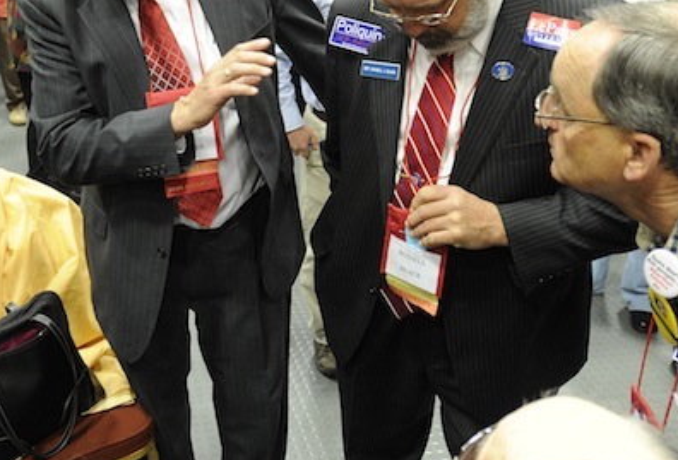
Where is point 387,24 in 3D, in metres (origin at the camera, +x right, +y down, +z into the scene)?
(0.10, -0.42, 1.61)

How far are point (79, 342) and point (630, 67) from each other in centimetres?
167

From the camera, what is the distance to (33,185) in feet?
7.03

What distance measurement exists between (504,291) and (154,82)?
84 centimetres

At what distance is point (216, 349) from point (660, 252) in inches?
44.1

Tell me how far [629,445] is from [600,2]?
3.06 feet

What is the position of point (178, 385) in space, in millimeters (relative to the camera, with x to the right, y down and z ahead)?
(-412, 399, 1978)

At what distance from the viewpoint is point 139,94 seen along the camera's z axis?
63.1 inches

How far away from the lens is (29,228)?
211 cm

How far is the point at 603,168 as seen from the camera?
1205mm

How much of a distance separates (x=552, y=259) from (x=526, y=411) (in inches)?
23.9

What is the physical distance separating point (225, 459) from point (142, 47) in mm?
1107

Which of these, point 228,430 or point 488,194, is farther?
point 228,430

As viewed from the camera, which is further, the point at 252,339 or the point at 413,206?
the point at 252,339

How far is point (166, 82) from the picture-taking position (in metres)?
1.63

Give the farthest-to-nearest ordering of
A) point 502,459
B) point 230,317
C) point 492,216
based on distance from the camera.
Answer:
point 230,317 → point 492,216 → point 502,459

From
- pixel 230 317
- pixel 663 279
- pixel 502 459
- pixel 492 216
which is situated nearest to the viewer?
pixel 502 459

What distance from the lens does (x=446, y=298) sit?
5.40 ft

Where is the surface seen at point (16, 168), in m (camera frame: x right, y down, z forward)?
(-2.00, -0.38, 4.61)

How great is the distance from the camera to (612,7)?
1.23 metres

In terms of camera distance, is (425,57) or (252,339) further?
(252,339)

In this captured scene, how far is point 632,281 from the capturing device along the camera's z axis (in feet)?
11.6

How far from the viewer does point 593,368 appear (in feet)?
10.6
